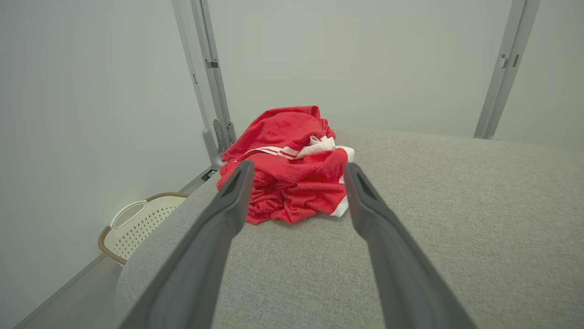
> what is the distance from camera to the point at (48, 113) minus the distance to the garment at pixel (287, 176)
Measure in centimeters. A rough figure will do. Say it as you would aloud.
nineteen centimetres
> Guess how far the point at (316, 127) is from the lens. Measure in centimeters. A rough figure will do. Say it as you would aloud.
thirty-four centimetres
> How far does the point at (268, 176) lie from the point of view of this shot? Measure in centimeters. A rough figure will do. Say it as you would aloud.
twenty-six centimetres
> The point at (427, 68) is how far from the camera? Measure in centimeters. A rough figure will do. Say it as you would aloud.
sixty-five centimetres
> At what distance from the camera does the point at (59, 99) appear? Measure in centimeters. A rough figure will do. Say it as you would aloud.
forty-six centimetres
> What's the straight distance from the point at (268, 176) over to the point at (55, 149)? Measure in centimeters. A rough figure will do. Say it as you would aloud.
fifty-three centimetres
